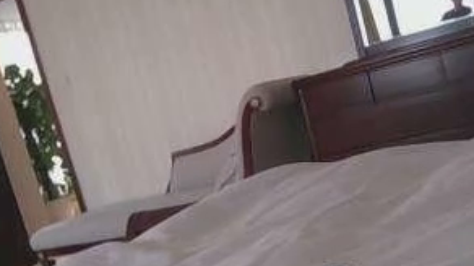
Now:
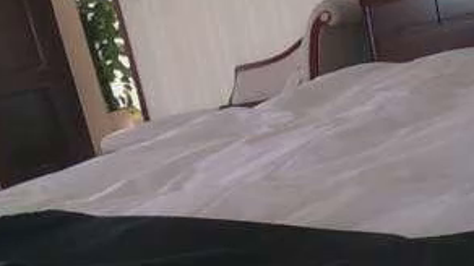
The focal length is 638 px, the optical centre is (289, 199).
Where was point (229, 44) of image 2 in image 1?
[164, 130]
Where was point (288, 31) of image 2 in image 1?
[223, 115]
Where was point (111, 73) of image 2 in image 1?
[49, 161]
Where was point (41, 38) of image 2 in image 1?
out of view
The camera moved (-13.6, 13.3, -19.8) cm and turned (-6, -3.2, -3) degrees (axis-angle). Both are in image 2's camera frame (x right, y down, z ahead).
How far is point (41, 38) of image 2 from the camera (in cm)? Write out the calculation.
Match in image 1: out of view, so can't triangulate
Estimated depth ~ 501.0 cm
